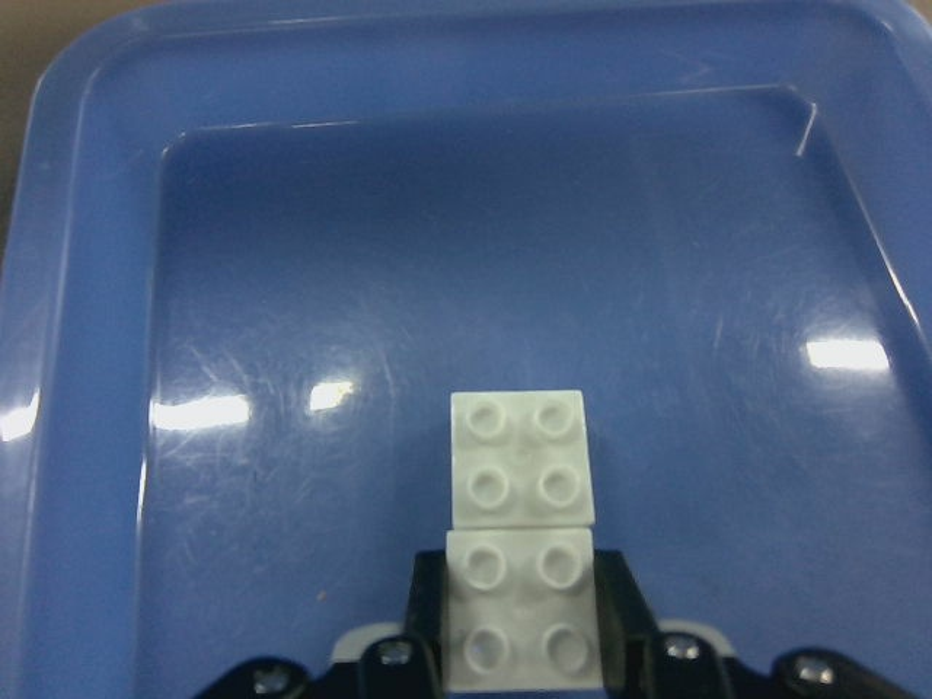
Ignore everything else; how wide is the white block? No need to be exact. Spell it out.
thirty-one millimetres

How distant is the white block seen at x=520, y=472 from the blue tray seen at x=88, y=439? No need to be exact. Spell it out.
one hundred one millimetres

